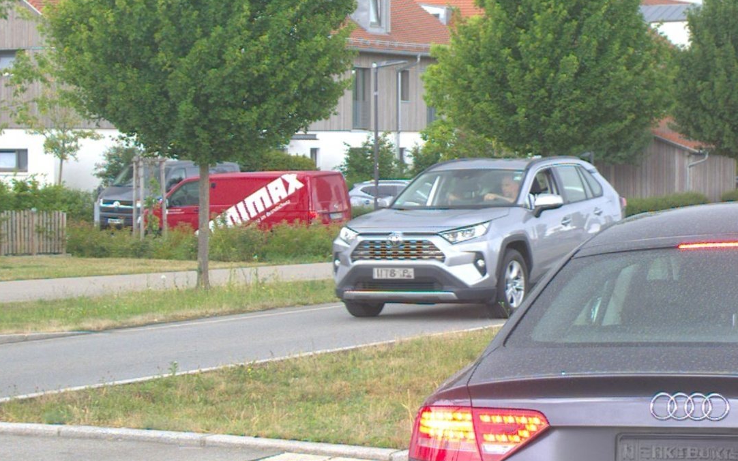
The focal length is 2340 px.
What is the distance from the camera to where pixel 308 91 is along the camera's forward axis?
32.5 m

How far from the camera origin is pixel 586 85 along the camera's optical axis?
42.8 meters

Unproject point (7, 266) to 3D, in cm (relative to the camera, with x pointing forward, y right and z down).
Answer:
(4079, -633, 62)

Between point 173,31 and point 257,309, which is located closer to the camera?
point 257,309

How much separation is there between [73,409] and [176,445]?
1.89 meters

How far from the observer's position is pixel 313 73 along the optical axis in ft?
106

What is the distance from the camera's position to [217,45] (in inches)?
1257

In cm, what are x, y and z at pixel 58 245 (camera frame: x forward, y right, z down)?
(4740, -631, 30)

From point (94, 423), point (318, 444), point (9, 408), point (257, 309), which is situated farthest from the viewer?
point (257, 309)

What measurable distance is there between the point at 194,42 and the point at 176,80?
82 cm

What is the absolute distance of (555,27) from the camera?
141ft

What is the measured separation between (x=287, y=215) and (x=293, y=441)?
39.7 m

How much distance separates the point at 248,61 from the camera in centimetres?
3186

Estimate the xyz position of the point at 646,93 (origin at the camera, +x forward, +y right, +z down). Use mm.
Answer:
(43148, 5102, -2503)

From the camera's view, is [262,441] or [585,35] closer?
[262,441]

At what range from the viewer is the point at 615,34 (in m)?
42.8

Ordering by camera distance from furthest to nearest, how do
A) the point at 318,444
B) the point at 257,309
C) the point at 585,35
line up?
1. the point at 585,35
2. the point at 257,309
3. the point at 318,444

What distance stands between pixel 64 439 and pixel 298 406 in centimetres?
173

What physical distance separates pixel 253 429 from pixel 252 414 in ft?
2.90

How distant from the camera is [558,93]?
141ft

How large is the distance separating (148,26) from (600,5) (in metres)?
13.6

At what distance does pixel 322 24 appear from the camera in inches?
1285

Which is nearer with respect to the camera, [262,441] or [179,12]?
[262,441]
